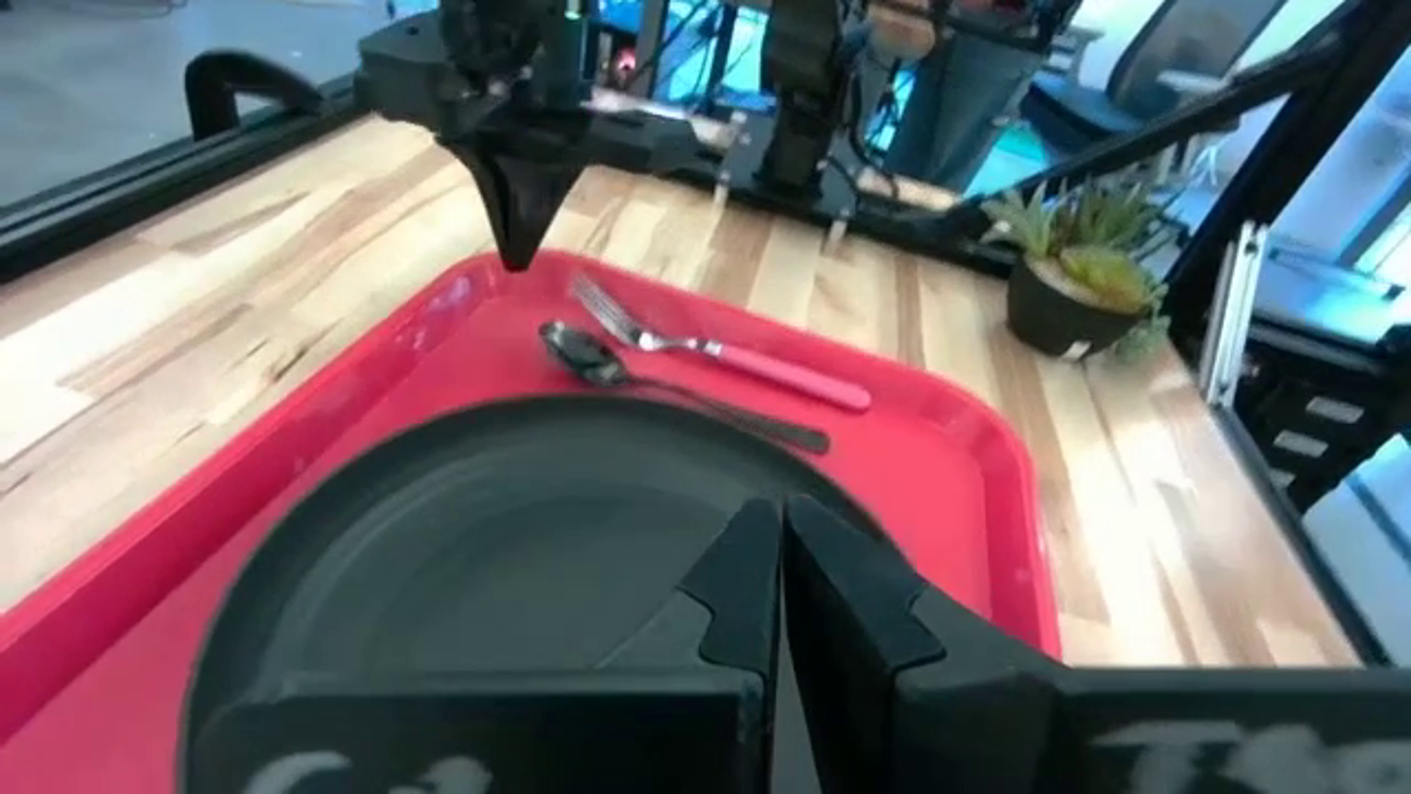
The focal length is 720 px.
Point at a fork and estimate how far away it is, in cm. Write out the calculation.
Position in the image: (841, 393)
Endpoints: (579, 298), (861, 411)
Size in pixels = √((861 - 579)² + (411 - 298)²) = 304 px
True size ≈ 18.7 cm
Depth = focal length · true size / size in pixels = 720 · 18.7 / 304 = 44.3 cm
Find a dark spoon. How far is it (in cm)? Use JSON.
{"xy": [589, 360], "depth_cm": 39.5}
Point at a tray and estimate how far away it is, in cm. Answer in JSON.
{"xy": [929, 462], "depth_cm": 41.0}
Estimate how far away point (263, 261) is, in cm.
41.4
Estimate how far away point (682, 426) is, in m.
0.338
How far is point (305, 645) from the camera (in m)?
0.243
